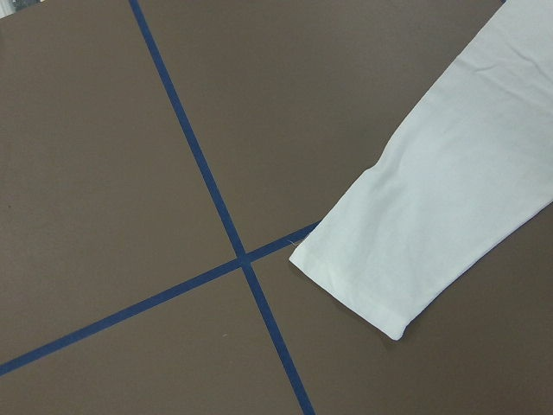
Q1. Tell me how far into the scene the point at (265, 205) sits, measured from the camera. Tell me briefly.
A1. 42.3 cm from the camera.

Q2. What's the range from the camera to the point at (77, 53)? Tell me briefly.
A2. Maybe 47.7 cm.

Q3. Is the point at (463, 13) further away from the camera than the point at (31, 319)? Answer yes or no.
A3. Yes.

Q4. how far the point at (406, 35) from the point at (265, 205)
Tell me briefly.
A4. Looks like 25.7 cm.

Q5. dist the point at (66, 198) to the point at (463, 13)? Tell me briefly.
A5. Around 49.7 cm.

